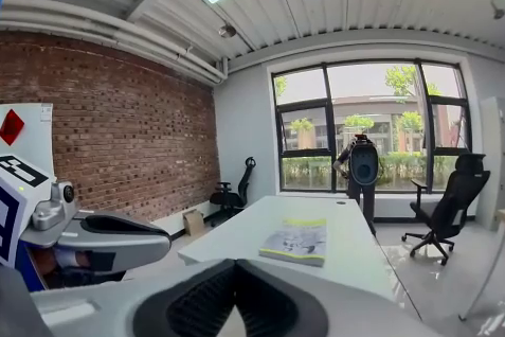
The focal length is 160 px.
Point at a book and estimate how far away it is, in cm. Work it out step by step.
Pixel: (296, 241)
Endpoints: (265, 239), (325, 243)
Size in the image = sqrt((325 - 265)**2 + (243 - 239)**2) = 60 px
Physical size ~ 18.8 cm
Distance = focal length * physical size / size in the image = 160 * 18.8 / 60 = 50.1 cm
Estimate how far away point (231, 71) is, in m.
2.59
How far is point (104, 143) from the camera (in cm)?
138.1
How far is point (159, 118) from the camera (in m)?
1.97
